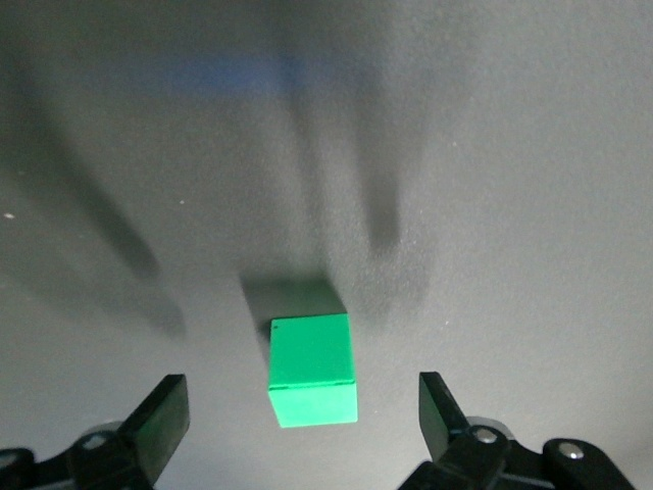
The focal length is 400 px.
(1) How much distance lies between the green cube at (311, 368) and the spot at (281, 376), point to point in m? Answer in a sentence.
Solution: The 3D distance between the green cube at (311, 368) and the spot at (281, 376) comes to 0.012 m.
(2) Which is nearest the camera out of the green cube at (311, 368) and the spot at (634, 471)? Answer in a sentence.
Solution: Comparing the green cube at (311, 368) and the spot at (634, 471), the smaller distance from the camera belongs to the green cube at (311, 368).
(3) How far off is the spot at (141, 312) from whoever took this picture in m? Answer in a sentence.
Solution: Seen from the camera, the spot at (141, 312) lies at a depth of 0.167 m.
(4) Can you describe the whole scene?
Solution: A bright green cube sits on a plain grey surface, with a dark shadow behind it. Two black gripper fingers with silver screws reach in from the bottom corners, one on each side of the cube. Soft shadows and a faint blue patch fall across the upper part of the surface.
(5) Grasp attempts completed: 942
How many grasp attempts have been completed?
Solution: 942 grasp attempts
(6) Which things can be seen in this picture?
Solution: A green cube, two black gripper fingers and a grey surface are in view.
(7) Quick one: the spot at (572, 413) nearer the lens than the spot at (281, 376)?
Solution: no
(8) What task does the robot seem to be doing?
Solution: Reaching to grasp a block
